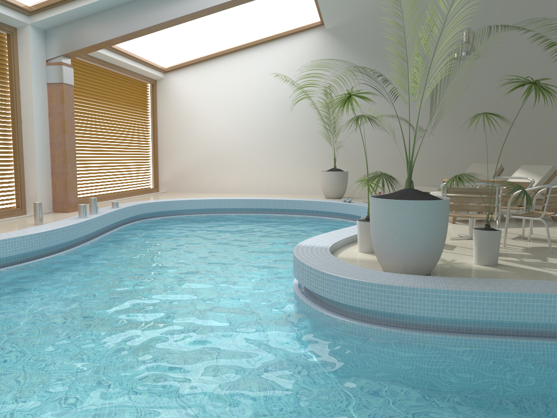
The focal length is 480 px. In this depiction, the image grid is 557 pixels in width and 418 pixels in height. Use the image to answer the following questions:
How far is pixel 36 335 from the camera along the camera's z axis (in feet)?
11.0

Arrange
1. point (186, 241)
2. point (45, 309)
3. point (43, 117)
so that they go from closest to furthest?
point (45, 309), point (186, 241), point (43, 117)

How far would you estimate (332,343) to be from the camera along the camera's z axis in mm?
3227

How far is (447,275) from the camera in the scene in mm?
4028

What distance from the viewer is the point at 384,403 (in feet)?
8.00

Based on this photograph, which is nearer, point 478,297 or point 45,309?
point 478,297

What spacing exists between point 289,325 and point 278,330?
0.46ft

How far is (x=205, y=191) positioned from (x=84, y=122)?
389cm

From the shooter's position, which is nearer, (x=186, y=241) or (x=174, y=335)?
(x=174, y=335)

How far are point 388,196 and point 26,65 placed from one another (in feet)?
21.5

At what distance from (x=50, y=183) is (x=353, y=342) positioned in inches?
270

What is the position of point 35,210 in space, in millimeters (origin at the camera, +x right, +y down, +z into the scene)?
(-3436, 19, 6825)

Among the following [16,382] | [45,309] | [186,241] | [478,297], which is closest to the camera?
[16,382]

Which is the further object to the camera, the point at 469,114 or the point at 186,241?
the point at 469,114

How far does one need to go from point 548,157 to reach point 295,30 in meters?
6.86

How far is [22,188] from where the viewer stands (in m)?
7.93

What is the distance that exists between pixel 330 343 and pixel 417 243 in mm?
1154

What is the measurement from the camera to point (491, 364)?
9.51ft

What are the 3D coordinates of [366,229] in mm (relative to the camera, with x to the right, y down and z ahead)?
(900, 213, 4914)

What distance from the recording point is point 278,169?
41.5ft

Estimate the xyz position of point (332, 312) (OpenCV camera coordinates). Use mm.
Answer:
(430, 824, 3834)

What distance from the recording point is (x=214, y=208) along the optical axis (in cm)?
1032

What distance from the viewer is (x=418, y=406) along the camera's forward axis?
241 cm
